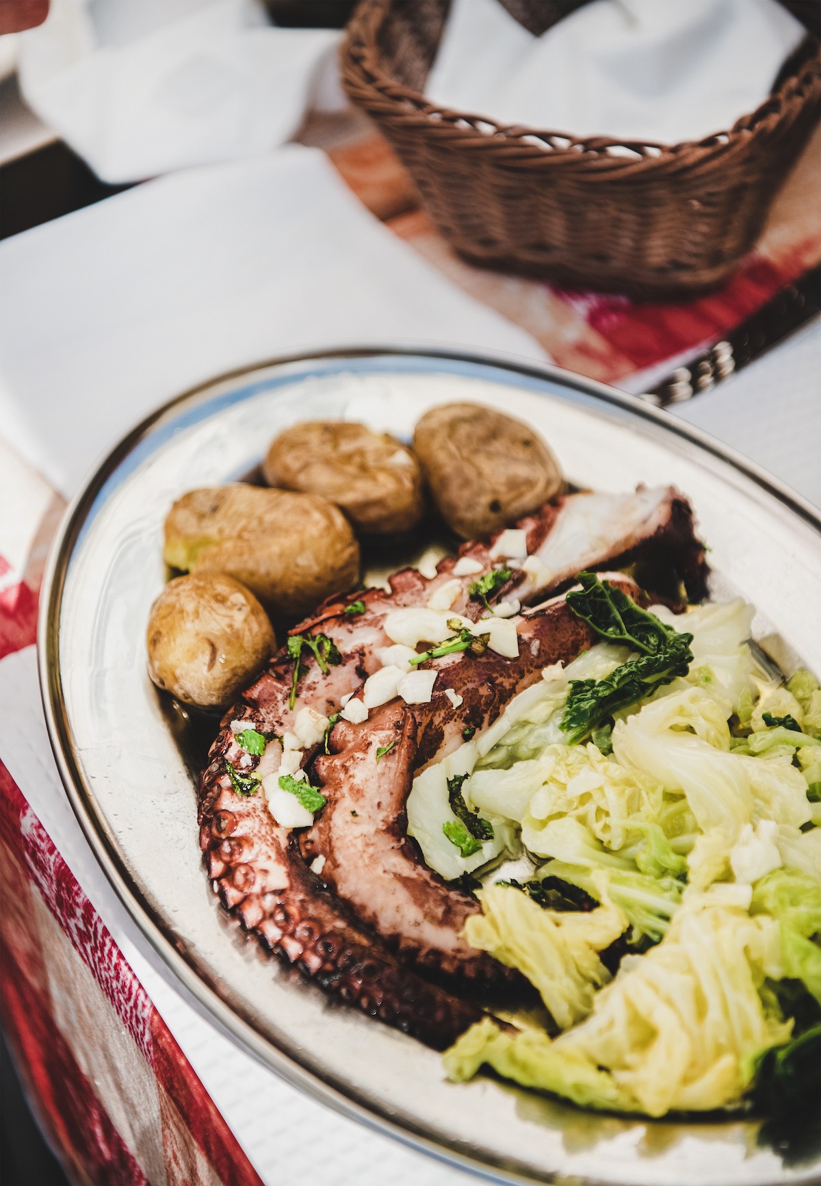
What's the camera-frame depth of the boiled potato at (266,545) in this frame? Roughly 39 cm
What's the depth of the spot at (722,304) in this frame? Roughly 54 cm
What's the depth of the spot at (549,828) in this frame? Roughly 34 cm
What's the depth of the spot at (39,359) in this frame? Roughly 49 cm
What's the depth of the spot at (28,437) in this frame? Roughly 47 cm
